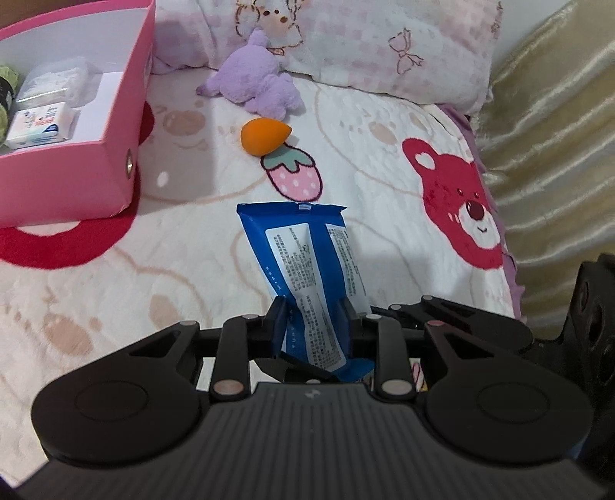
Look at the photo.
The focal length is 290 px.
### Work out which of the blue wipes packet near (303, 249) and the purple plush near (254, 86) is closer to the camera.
The blue wipes packet

